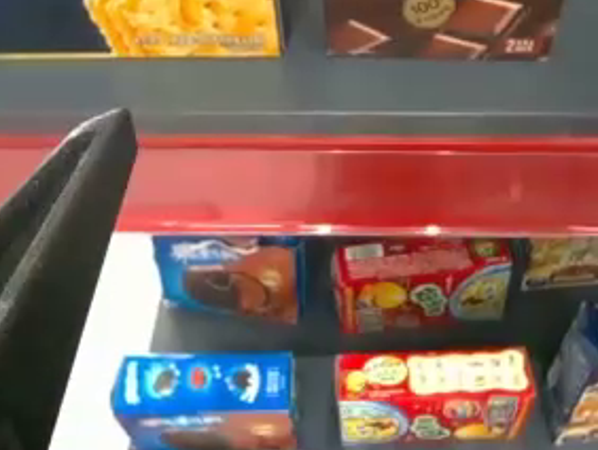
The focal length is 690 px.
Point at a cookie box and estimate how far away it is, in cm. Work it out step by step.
Location: (200, 404)
Opposite edges: (113, 406), (293, 403)
Apparent size = sqrt((293 - 113)^2 + (406 - 403)^2) = 180 px
True size: about 13.9 cm
Depth = focal length * true size / apparent size = 690 * 13.9 / 180 = 53.3 cm
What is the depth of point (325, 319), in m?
0.660
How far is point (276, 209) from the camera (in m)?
0.286
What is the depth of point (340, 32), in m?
0.284
